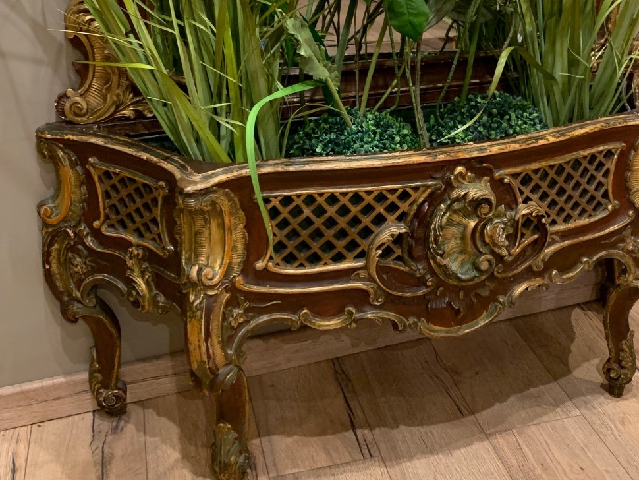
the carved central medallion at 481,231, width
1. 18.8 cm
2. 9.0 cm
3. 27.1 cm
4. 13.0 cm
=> 1
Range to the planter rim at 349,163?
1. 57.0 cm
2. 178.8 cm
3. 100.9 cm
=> 2
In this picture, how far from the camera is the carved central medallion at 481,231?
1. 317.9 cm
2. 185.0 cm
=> 2
